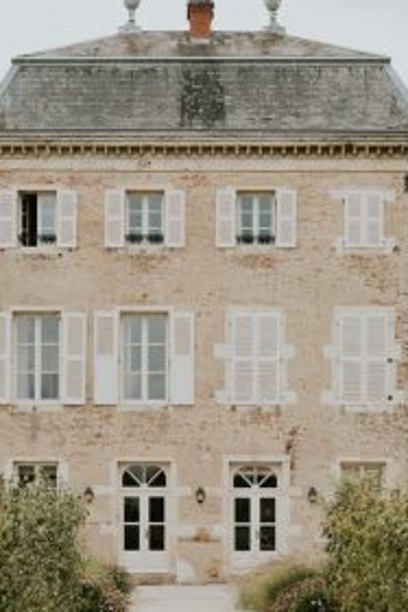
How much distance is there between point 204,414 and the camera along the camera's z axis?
98.9 ft

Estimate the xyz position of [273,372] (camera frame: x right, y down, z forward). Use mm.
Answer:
(1377, 1312, 30256)

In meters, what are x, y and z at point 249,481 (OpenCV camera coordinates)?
(0.90, 3.46, 30.21)

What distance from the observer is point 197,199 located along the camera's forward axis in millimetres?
30512

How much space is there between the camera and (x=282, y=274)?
99.9ft

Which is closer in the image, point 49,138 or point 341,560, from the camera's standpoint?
point 341,560

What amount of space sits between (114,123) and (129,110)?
1.52 ft

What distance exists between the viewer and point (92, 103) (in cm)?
3102

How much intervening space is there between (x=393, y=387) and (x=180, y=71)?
7.82 m

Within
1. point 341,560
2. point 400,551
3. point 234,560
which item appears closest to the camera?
point 400,551

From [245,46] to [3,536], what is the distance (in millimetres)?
22452

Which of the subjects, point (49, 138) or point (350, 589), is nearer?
point (350, 589)

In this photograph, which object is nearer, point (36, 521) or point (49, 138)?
point (36, 521)

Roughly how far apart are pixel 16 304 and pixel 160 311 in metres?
2.86

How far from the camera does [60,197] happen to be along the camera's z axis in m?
30.4

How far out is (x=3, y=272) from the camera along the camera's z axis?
3034cm

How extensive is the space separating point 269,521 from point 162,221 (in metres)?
6.27

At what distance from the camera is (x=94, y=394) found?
3004cm

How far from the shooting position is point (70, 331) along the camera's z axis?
1189 inches

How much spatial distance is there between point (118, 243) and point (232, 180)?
102 inches

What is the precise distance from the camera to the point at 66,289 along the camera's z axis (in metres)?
30.3

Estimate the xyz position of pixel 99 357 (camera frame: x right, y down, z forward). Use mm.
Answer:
(-2070, 1012, 30212)

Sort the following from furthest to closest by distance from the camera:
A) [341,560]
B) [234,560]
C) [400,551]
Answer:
[234,560]
[341,560]
[400,551]
